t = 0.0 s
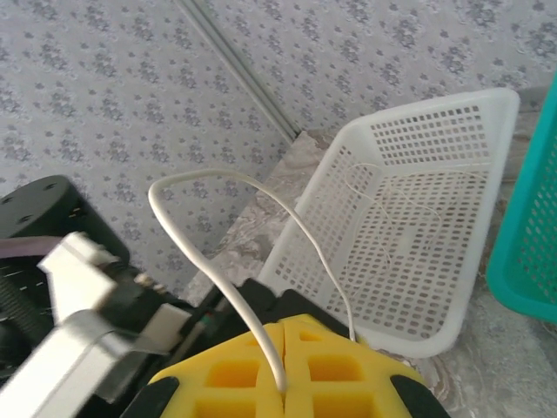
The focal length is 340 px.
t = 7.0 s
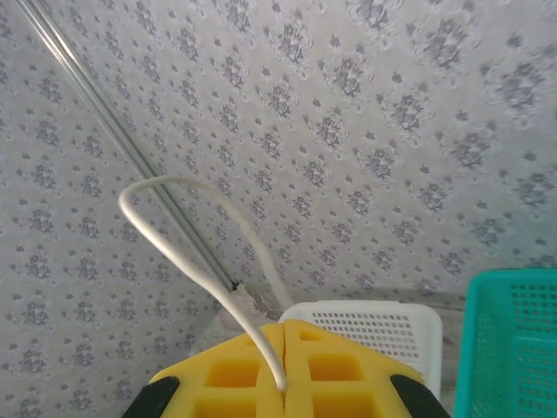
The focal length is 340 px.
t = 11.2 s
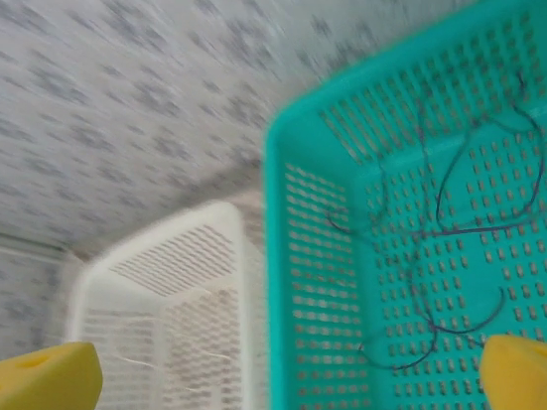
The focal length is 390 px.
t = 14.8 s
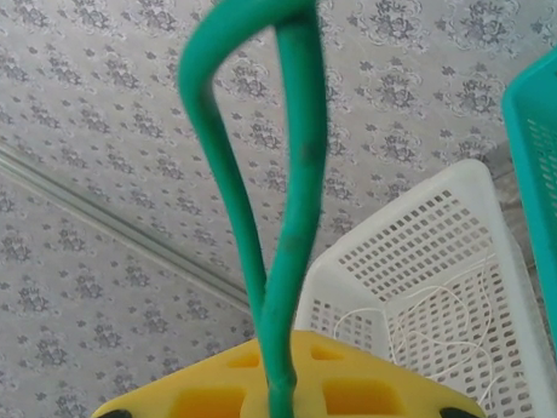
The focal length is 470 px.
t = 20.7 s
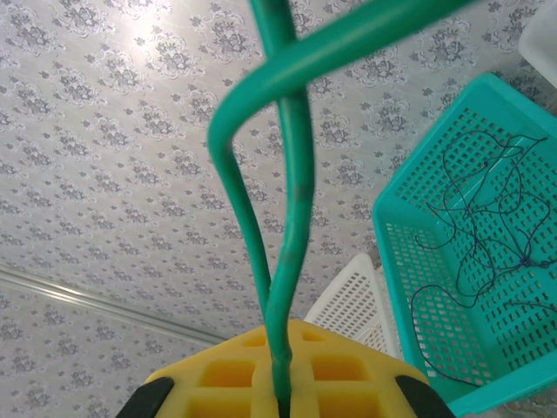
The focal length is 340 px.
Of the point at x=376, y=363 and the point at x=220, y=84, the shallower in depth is the point at x=376, y=363.
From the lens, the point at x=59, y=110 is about 0.550 m away.
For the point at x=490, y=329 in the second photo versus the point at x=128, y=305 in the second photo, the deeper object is the point at x=128, y=305 in the second photo.
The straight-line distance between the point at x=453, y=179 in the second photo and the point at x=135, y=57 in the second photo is 0.564 m.
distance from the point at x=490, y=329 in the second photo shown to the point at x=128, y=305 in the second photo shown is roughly 0.699 m
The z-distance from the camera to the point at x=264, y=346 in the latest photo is 0.076 m.
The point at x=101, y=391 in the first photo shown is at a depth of 0.111 m.
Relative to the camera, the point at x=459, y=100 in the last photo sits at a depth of 0.461 m.
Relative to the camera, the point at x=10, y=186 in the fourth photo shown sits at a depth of 0.789 m.
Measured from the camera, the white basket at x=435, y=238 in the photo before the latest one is 0.509 m away.
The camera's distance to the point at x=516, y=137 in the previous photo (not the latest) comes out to 0.408 m.
